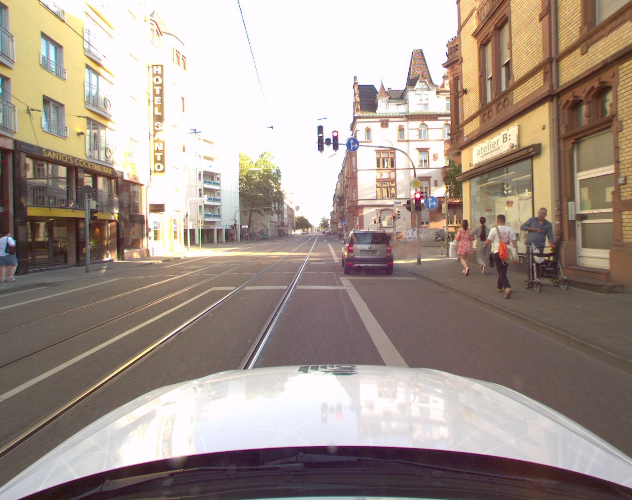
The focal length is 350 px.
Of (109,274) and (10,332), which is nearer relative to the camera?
(10,332)

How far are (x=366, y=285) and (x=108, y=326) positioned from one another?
259 inches

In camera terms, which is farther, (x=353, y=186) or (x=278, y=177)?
(x=278, y=177)

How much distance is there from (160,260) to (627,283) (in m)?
23.0

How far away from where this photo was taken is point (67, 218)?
1640 centimetres

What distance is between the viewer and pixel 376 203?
48.1m

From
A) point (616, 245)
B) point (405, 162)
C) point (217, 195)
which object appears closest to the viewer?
point (616, 245)

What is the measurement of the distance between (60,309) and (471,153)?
13.6 meters

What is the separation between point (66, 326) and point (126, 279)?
7.82m

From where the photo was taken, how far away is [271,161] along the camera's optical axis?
75773 mm

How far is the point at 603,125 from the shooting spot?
7.18 meters

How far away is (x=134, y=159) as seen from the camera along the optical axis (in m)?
23.0

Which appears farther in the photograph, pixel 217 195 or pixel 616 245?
pixel 217 195

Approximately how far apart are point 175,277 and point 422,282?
9.12 m

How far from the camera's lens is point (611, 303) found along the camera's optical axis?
20.1ft

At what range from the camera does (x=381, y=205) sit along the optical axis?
48.0m

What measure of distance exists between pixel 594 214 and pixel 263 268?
1192 cm

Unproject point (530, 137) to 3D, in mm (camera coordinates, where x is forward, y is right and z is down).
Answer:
(9321, 5809, -3004)

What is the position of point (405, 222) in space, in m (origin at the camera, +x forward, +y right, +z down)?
(48.14, 12.33, -3.72)

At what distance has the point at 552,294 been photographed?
723cm

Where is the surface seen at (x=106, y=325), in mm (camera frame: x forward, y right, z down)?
(6727, -3866, 1358)

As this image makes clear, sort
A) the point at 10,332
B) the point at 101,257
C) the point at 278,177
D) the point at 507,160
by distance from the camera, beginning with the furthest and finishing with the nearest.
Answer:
the point at 278,177
the point at 101,257
the point at 507,160
the point at 10,332

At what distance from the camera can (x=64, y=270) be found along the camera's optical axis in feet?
55.7
